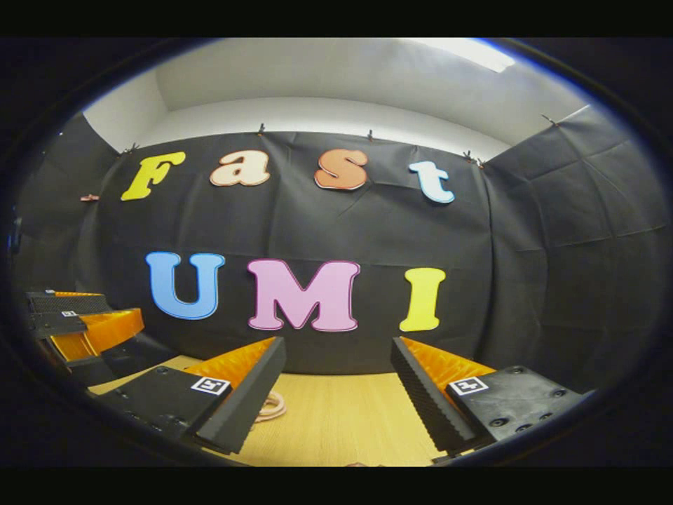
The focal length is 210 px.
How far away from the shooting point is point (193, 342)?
23.06 inches

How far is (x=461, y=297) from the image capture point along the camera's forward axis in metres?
0.716

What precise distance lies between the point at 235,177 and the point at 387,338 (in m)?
0.843

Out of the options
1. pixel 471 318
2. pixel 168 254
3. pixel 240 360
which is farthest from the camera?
pixel 471 318

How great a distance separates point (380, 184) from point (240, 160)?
0.533 meters

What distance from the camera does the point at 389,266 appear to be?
68.8 centimetres

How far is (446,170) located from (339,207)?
54.0cm

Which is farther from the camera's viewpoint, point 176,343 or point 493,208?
point 493,208

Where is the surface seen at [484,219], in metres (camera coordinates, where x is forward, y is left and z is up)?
(0.765, -0.663, 0.185)

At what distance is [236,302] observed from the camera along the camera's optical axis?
2.022ft

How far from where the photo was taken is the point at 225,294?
61.2 centimetres

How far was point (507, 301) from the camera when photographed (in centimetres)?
65.8

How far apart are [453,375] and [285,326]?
0.632 m

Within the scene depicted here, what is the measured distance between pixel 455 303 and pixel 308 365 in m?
0.614

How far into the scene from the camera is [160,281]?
55.6 cm

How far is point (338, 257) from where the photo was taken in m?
0.670

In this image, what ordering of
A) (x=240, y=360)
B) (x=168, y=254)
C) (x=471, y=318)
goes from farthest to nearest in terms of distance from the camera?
(x=471, y=318) → (x=168, y=254) → (x=240, y=360)

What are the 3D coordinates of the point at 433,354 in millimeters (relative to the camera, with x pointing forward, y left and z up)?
(102, -58, -68)

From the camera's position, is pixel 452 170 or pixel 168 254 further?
pixel 452 170

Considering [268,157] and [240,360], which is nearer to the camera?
[240,360]

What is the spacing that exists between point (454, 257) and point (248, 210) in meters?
0.768

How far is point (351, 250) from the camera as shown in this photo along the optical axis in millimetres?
677

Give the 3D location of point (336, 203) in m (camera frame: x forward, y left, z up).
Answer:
(0.690, -0.001, 0.187)
